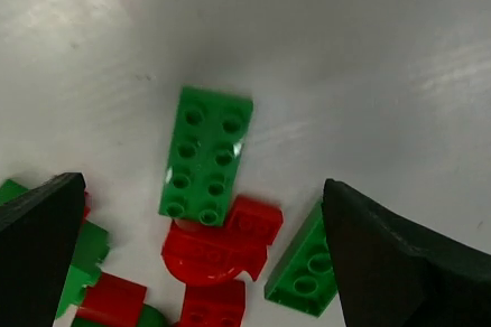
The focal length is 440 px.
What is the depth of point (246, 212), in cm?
20.6
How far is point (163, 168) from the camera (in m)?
0.208
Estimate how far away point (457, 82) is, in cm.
18.3
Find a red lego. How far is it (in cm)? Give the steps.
Position in the image: (112, 302)
Edges: (104, 324), (120, 278)
Size in pixels = √((120 − 104)² + (324 − 278)²) = 49 px
Physical size ≈ 2.4 cm
Distance = focal length × physical size ÷ size in pixels = 440 × 2.4 ÷ 49 = 21.6 cm
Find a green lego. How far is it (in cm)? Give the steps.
Position in the image: (212, 120)
Edges: (170, 149), (238, 164)
Size in pixels = √((238 − 170)² + (164 − 149)²) = 70 px
Physical size ≈ 3.1 cm
Distance = focal length × physical size ÷ size in pixels = 440 × 3.1 ÷ 70 = 19.5 cm
